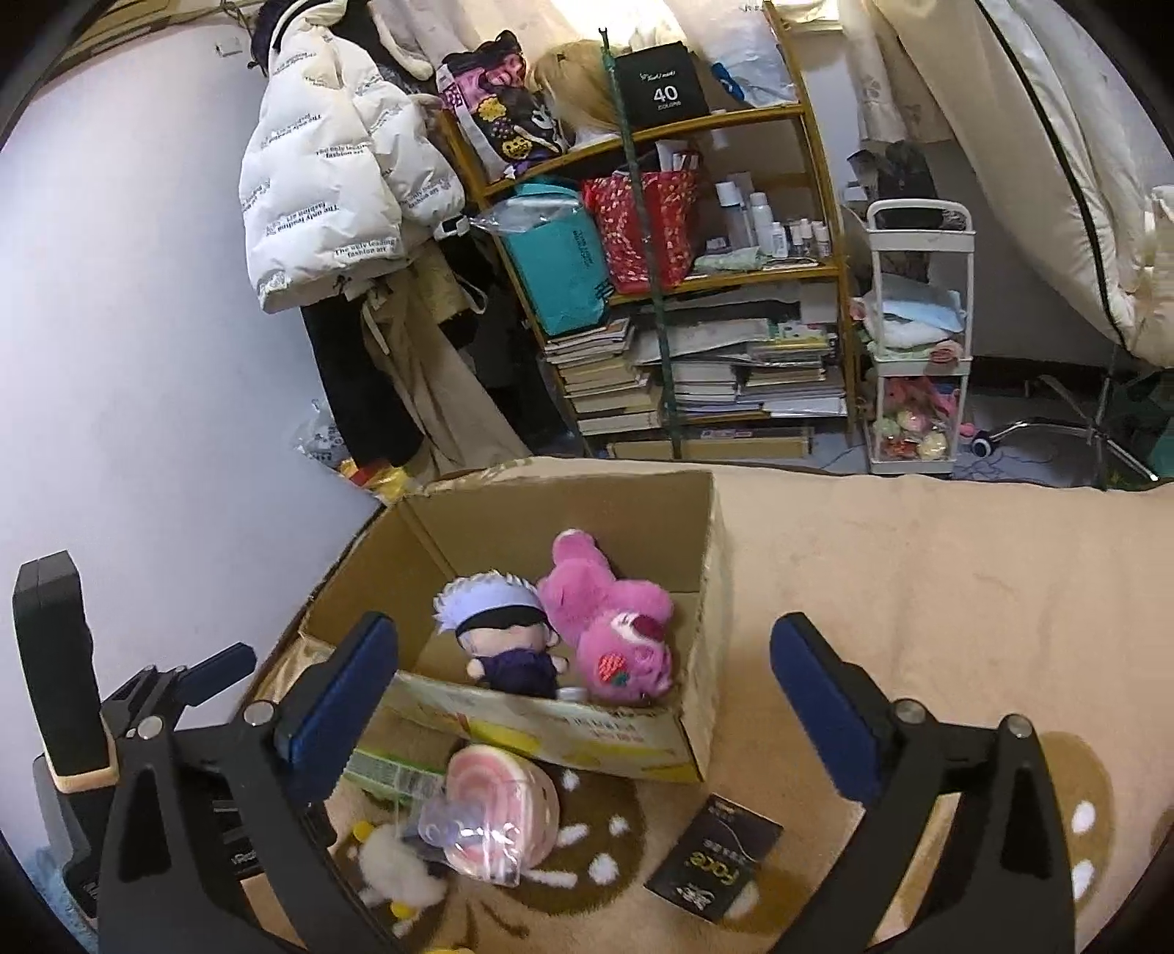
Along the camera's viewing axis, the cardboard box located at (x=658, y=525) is 27.5 centimeters out.
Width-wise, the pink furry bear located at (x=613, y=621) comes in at 6.7 centimeters.
